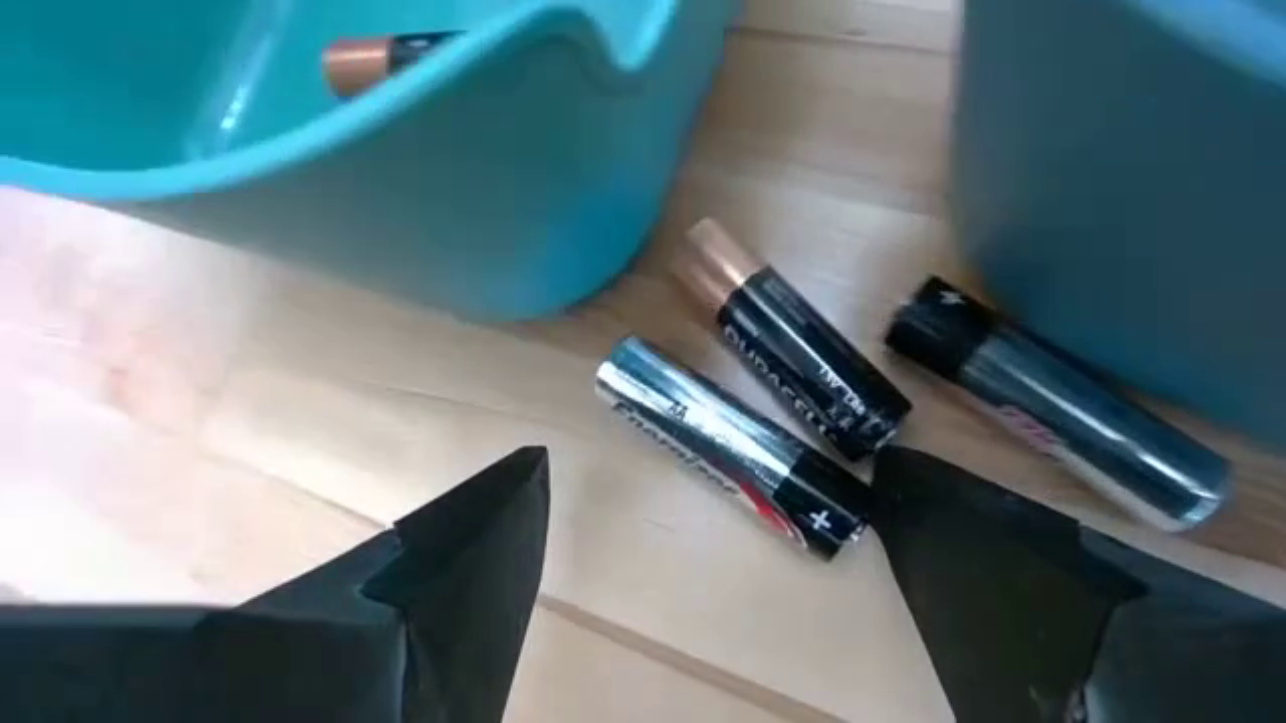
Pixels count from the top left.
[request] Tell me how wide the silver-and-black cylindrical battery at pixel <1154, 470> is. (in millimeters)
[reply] 12 mm
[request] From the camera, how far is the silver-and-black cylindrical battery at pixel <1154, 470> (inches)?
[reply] 3.3 in
